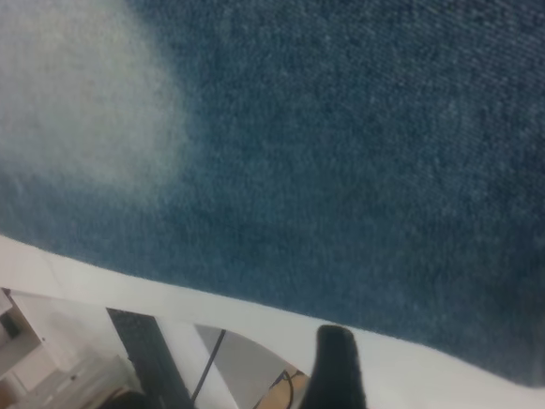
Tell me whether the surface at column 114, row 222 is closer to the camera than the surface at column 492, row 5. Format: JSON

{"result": false}

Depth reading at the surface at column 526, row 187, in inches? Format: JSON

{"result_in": 4.5}

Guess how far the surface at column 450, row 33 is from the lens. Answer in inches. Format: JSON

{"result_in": 4.3}

